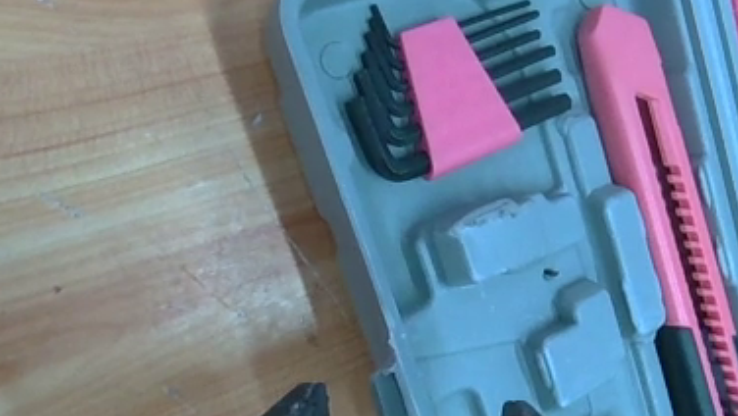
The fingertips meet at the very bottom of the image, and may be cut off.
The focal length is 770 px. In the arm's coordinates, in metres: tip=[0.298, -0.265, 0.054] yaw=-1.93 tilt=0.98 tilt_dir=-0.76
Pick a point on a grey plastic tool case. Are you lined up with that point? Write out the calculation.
Grey plastic tool case: pixel (501, 277)
Spot straight below the gripper: (323, 386)
Error right in the picture ≈ 0.043 m
Error up in the picture ≈ 0.028 m
Picture right, in the arm's axes = (cos(yaw), sin(yaw)) = (cos(-1.93), sin(-1.93)) = (-0.352, -0.936)
Picture up, in the arm's axes = (-sin(yaw), cos(yaw)) = (0.936, -0.352)
Move = error right × picture right + error up × picture up = 0.043 × (-0.352, -0.936) + 0.028 × (0.936, -0.352) = (0.011, -0.050) m
Target = tip + move = (0.298, -0.265) + (0.011, -0.050) = (0.309, -0.315) m
Distance to move = √(0.011² + (-0.050)²) = 0.051 m
Lined up (within 0.02 m)? 0.051 ≥ 0.02, so no
